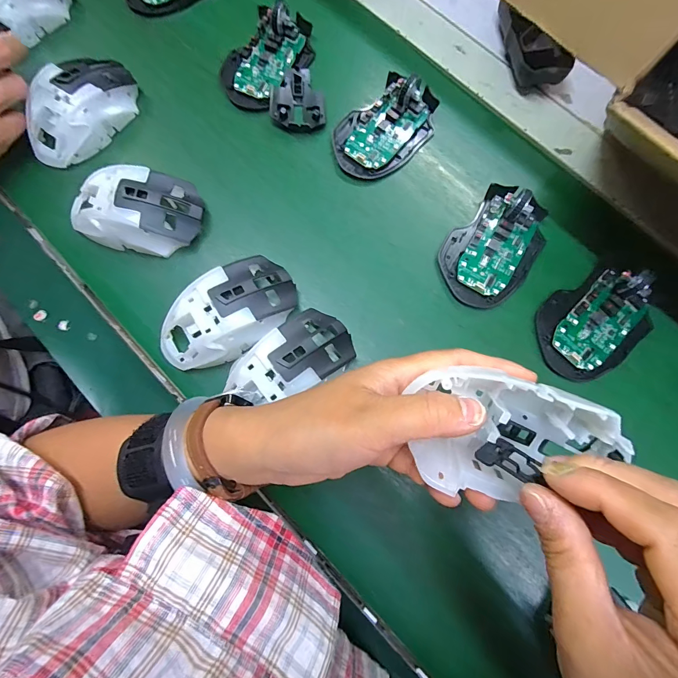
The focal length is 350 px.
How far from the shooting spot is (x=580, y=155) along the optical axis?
335 mm

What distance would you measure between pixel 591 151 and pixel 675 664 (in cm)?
38.8

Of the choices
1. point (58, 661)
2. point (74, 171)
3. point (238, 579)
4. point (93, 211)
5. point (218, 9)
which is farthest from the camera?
point (218, 9)

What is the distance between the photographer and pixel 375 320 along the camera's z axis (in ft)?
0.969

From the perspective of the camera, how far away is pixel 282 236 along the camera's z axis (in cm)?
31.6

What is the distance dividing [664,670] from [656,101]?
30.8 centimetres

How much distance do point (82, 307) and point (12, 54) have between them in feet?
0.673

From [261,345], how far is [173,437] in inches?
3.46

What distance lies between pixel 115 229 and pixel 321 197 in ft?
0.575

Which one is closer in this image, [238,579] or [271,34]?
[238,579]

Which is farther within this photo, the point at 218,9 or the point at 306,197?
the point at 218,9

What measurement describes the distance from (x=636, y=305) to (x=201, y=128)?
418mm

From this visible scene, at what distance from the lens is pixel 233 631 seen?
157mm

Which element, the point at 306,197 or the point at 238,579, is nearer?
the point at 238,579

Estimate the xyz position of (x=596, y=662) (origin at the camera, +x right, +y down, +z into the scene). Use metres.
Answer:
(0.091, 0.115, 0.124)

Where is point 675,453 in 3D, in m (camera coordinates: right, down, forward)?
(0.263, 0.089, 0.273)

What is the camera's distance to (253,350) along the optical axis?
256mm

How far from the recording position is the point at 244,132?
33.4cm

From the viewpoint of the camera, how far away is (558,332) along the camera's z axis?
28.9cm

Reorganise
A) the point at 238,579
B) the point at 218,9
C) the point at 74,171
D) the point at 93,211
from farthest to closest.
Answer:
the point at 218,9
the point at 74,171
the point at 93,211
the point at 238,579

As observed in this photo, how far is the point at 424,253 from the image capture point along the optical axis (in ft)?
1.009

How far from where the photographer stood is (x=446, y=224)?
1.026 feet

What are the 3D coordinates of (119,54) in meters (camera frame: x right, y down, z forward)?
(-0.211, -0.274, 0.336)
